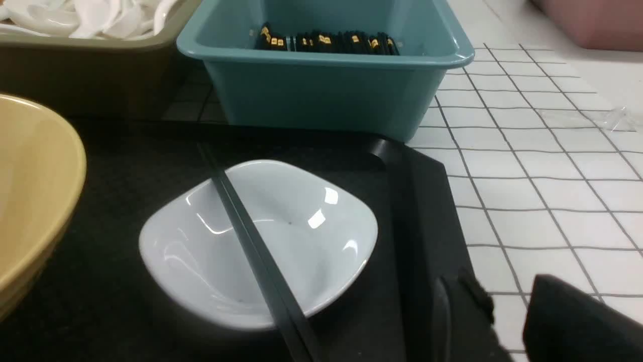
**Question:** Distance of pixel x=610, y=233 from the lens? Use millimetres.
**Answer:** about 327 millimetres

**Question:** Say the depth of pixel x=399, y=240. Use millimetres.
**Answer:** about 293 millimetres

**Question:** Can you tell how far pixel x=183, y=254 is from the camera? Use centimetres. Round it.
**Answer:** about 27 centimetres

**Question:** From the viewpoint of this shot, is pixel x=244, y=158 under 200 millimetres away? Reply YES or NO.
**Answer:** NO

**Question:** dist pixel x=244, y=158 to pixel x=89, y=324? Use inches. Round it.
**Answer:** about 7 inches

